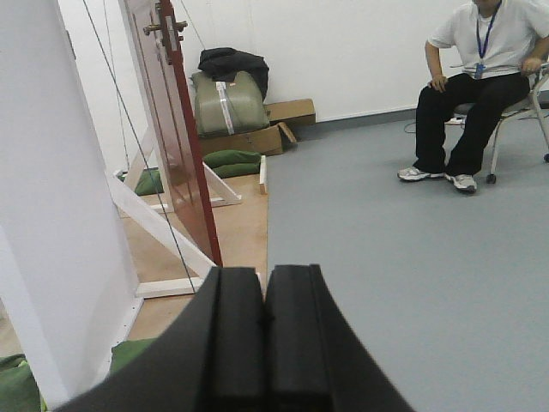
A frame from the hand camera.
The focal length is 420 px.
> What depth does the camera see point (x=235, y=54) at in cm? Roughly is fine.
367 centimeters
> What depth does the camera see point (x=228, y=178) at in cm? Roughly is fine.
318 centimeters
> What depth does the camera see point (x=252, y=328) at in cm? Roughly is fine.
9 centimeters
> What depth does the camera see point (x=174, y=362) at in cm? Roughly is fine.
8 centimeters
